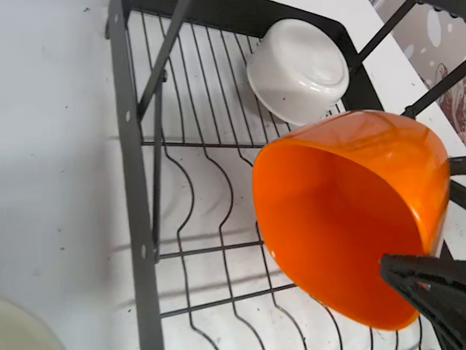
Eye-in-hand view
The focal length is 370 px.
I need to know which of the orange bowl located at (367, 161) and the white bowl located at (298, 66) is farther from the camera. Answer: the white bowl
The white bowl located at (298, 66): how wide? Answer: 9.5cm
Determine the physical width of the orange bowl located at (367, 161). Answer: 11.2cm
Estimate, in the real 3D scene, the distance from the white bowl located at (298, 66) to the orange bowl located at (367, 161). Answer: 21.5cm
